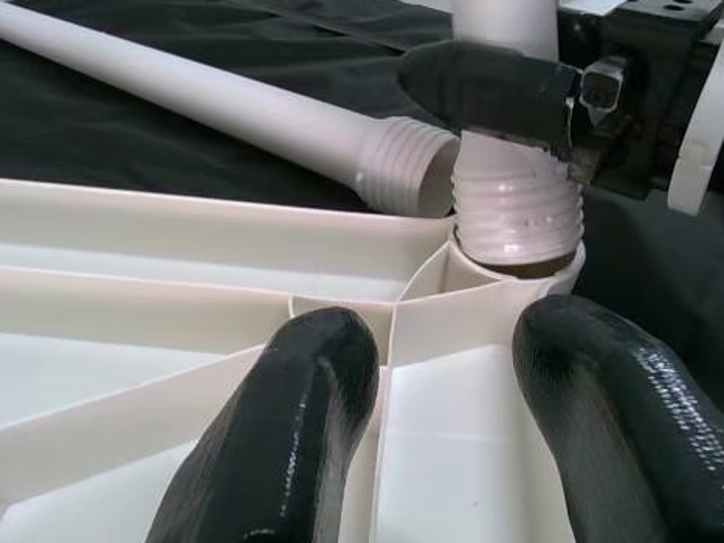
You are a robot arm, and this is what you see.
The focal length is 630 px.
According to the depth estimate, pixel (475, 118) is 0.19 m from the camera.
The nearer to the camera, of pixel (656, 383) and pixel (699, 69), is pixel (656, 383).
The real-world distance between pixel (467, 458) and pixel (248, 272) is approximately 0.11 m.
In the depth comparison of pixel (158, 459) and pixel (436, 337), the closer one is pixel (158, 459).
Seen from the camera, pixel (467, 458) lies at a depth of 0.18 m.
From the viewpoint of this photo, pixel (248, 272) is 0.24 m away.
